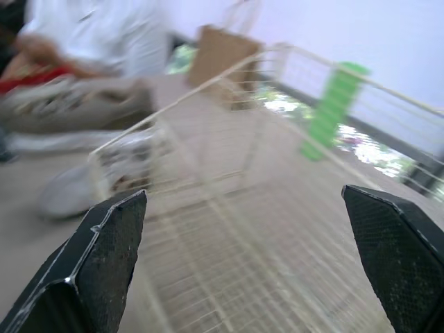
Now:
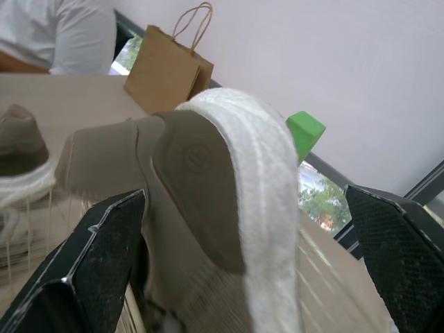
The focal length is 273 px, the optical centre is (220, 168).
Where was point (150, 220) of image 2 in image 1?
moved
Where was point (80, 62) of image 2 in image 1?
[148, 67]
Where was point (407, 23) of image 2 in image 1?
out of view
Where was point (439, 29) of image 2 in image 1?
out of view
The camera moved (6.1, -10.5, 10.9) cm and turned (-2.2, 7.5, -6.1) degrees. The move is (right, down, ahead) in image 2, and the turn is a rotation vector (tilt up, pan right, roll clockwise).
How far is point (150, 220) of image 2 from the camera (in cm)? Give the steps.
In image 1: it moved, so can't triangulate
Depth by eye ≈ 10.7 cm
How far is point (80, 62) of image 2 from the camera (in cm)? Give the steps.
In image 1: (148, 67)
Lens distortion: small
Corrected for the turn = (148, 67) rotated by (2.2, -7.5, 6.1) degrees = (119, 41)
Parallax in x = 119 - 80 = 39 px
Pixels from centre = 119 - 220 = -101 px
Depth = (focal length · move right - pixels from centre · move ahead) / parallax = (273 · 6.1 - (-101) · 10.9) / 39 = (1665.3 - (-1100.9)) / 39 = 2766.2 / 39 = 70.9 cm
